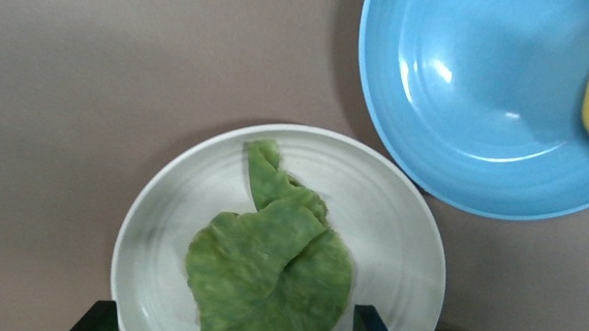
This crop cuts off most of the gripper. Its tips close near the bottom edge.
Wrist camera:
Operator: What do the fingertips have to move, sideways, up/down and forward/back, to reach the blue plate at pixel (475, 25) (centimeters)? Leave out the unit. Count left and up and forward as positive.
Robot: -13.1, +13.9, +7.3
